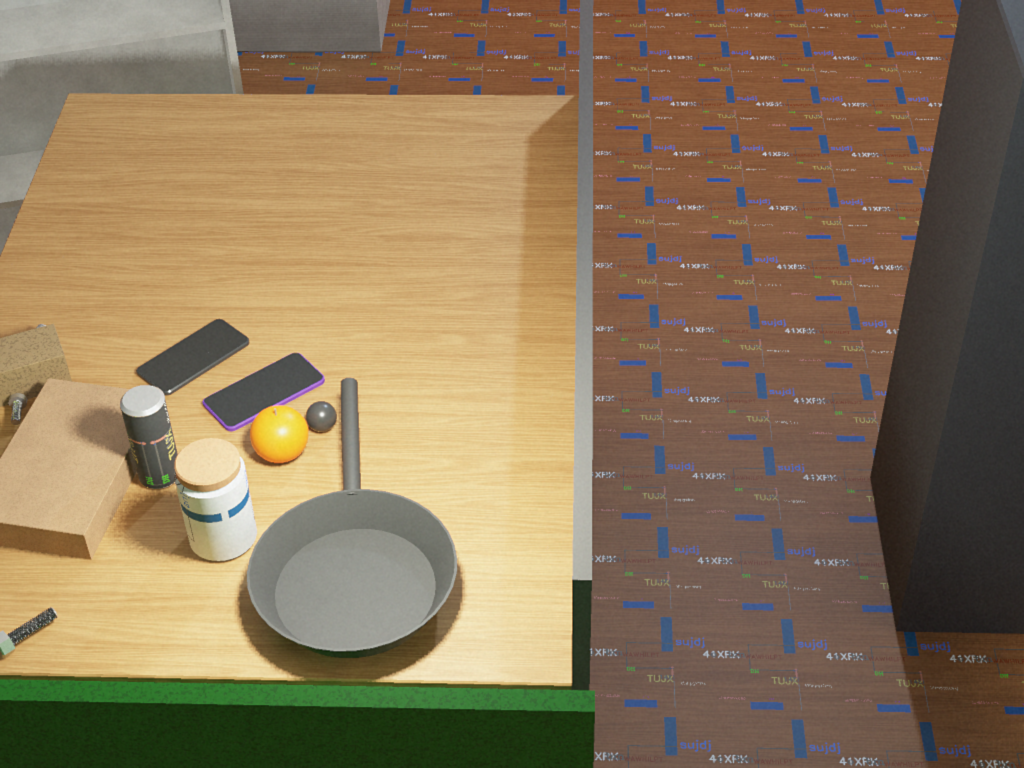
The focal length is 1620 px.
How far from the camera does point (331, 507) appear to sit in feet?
6.359

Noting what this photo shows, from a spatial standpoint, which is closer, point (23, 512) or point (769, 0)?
point (23, 512)

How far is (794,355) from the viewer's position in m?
3.177

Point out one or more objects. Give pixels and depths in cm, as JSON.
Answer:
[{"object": "bolt", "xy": [25, 631], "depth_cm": 183.1}, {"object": "pan", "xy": [352, 562], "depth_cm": 191.1}]

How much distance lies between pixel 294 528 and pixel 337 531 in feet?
0.179

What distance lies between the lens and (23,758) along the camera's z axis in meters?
1.351

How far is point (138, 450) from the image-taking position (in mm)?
1959

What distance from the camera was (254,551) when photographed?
1872mm

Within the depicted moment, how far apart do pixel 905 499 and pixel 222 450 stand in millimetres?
1227

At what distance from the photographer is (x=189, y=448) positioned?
1.869m

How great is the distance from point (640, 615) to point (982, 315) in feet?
2.698

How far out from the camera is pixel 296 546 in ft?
6.309

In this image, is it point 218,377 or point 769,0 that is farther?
point 769,0

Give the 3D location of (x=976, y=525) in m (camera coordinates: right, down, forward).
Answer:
(0.713, 0.217, 2.493)

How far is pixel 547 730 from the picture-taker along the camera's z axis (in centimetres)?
129.5

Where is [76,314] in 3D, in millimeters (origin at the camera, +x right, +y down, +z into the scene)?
(-604, -96, 2252)

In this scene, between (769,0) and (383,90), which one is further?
(769,0)

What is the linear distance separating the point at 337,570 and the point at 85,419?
39.6cm
